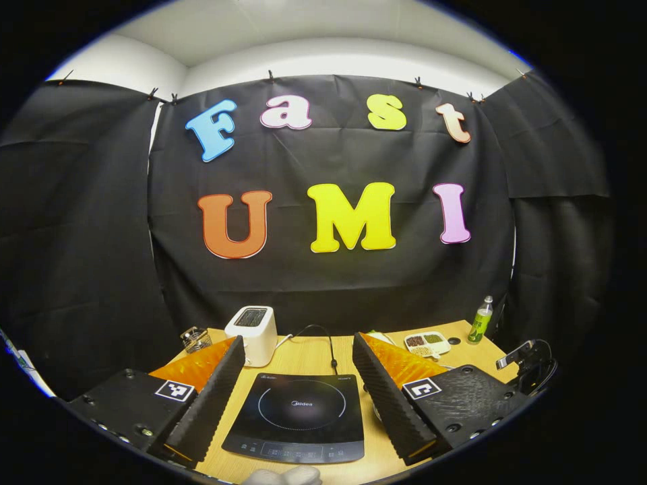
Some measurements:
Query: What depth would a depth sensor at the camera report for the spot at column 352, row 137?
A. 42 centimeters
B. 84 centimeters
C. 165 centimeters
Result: B
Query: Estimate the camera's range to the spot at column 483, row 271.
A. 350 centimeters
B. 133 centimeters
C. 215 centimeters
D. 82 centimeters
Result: D
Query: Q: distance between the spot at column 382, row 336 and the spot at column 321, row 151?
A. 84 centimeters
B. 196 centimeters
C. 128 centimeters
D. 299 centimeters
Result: A
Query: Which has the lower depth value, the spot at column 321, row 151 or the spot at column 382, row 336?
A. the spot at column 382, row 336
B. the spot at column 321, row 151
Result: A
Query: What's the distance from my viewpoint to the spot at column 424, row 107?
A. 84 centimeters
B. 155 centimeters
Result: A
